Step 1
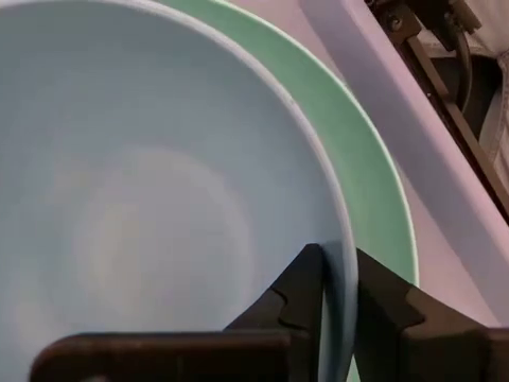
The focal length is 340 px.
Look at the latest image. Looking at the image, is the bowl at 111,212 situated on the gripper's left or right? left
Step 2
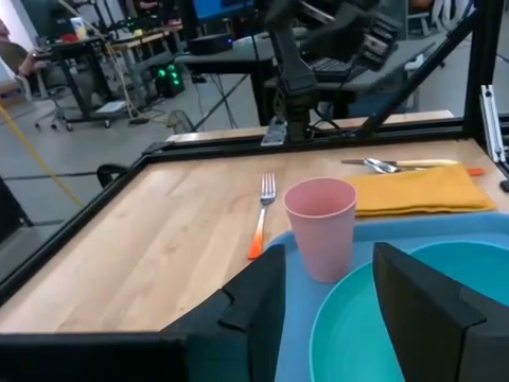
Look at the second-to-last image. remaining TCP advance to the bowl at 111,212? 0.9 in
